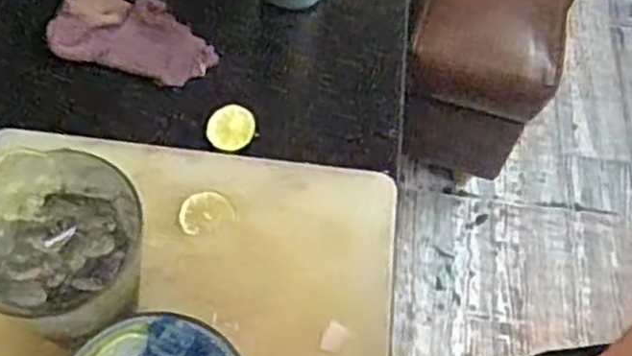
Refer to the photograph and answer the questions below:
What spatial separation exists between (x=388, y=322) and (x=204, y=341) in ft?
0.59

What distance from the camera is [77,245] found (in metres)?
0.38

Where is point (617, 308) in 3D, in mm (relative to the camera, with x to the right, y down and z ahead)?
(547, 236, 1410)

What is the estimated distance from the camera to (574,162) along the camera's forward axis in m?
1.56

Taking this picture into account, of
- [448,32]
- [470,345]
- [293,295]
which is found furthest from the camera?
[470,345]

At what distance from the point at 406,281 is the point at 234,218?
0.92 metres

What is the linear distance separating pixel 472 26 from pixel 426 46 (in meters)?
0.07

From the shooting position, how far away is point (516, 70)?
1.13 metres

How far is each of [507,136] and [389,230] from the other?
768mm

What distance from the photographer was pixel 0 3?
27.64 inches

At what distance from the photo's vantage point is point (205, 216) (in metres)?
0.52

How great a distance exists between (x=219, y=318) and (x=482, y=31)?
779 mm

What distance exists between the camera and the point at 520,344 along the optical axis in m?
1.38

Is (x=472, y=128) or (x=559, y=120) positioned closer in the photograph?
(x=472, y=128)

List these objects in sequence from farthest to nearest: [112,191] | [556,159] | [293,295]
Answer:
[556,159] → [293,295] → [112,191]

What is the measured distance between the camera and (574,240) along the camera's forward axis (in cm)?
147.8

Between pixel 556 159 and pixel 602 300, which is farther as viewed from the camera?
pixel 556 159

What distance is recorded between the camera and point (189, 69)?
60.1 centimetres

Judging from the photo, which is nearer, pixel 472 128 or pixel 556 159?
pixel 472 128

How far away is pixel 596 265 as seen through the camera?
145.2cm

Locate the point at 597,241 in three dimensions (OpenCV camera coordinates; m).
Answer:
(0.540, 0.120, 1.475)

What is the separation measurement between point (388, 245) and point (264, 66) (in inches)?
26.63

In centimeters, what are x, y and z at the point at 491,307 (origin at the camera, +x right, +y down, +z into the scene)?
(31.9, 23.4, 140.6)
